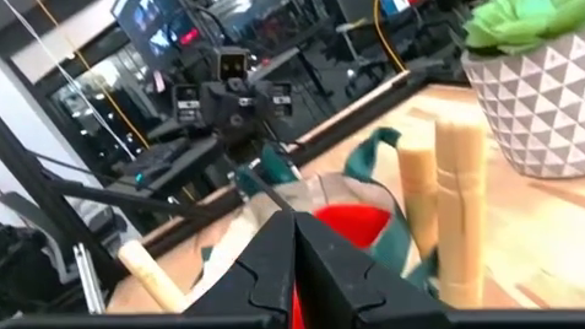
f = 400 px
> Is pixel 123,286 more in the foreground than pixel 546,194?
no
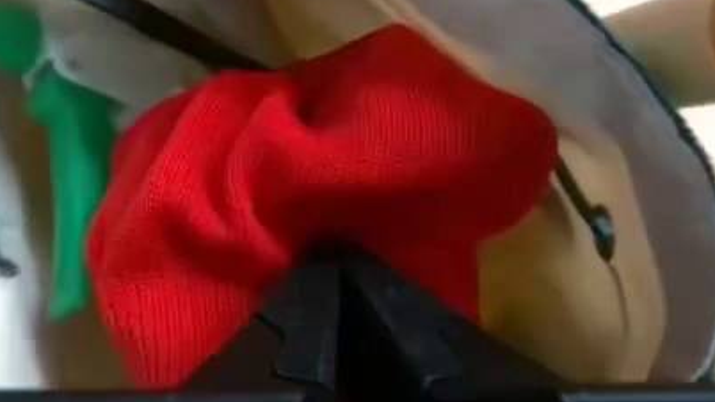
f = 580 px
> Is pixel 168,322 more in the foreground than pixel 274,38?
yes
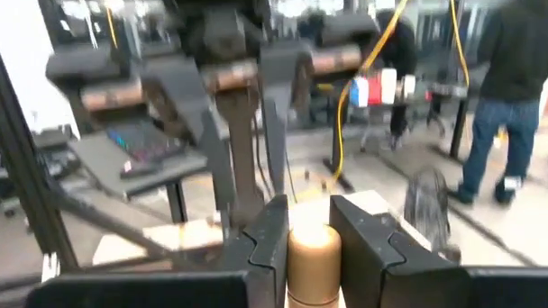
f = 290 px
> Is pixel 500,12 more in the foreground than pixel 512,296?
no
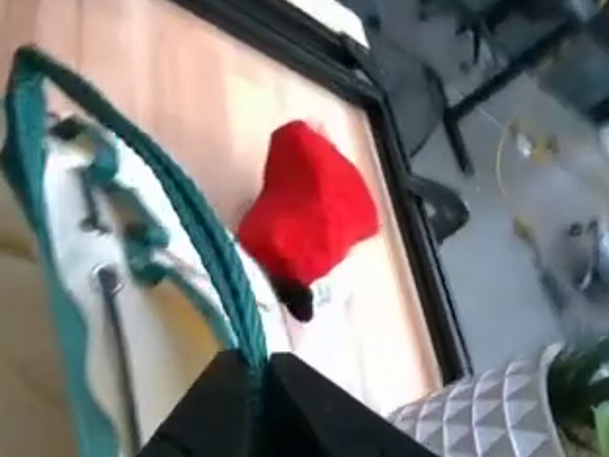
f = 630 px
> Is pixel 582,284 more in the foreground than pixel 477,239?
no
